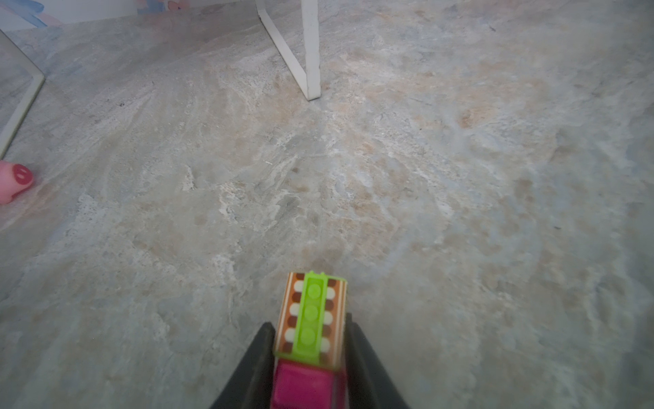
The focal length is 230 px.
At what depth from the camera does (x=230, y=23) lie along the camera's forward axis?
1.016 feet

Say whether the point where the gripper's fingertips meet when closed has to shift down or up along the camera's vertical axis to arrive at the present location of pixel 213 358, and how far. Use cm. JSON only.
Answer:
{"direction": "down", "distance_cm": 1.9}

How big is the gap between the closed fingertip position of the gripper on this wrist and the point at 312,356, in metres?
0.017

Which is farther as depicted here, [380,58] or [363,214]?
[380,58]

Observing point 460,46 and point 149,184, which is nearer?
point 149,184

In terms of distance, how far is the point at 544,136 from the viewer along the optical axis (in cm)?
16.0

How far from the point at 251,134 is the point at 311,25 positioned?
0.086m

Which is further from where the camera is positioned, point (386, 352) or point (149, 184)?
point (149, 184)

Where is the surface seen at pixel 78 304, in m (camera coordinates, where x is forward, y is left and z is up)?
(0.131, 0.132, -0.054)

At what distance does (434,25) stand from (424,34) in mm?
23

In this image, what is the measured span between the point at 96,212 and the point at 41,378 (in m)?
0.093

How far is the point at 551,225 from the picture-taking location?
128 millimetres

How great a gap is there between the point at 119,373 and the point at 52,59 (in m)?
0.413

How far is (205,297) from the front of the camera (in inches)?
4.96

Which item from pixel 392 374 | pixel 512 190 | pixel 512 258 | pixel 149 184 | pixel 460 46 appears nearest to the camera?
pixel 392 374

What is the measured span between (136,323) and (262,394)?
0.334ft

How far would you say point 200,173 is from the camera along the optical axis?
17.4cm

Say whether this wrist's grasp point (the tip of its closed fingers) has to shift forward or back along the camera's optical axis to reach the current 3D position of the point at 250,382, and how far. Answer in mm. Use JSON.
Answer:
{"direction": "back", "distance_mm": 32}

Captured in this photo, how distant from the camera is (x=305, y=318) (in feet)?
0.277

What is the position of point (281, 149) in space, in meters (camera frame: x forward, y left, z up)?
(0.179, 0.022, 0.040)

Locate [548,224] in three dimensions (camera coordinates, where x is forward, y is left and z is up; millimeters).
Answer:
(128, -135, -11)

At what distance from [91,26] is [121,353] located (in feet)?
1.560

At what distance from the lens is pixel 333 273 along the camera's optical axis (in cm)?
12.6

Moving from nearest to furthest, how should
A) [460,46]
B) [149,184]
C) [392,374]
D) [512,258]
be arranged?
[392,374]
[512,258]
[149,184]
[460,46]

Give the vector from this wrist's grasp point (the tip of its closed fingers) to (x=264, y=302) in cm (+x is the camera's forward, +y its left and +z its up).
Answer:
(2.7, 2.2, 0.1)

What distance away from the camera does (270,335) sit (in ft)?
0.278

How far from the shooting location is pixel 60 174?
0.618ft
